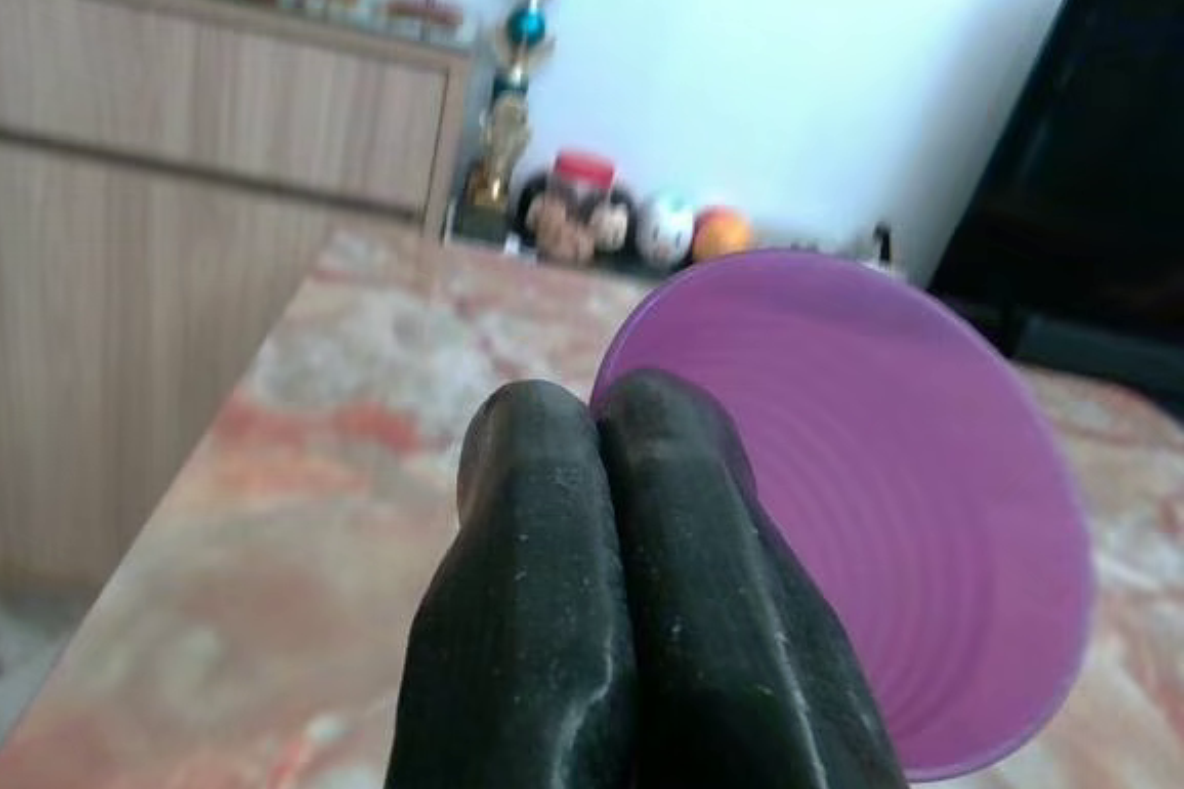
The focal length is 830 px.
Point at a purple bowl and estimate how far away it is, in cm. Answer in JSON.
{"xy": [912, 480], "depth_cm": 13.7}
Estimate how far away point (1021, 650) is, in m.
0.115
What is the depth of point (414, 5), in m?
1.101
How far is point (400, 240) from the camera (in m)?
0.787
